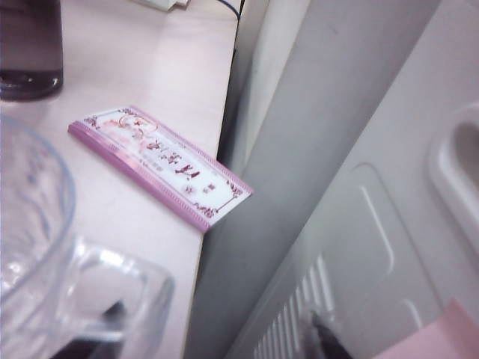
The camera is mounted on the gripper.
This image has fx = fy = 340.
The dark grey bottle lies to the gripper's left.
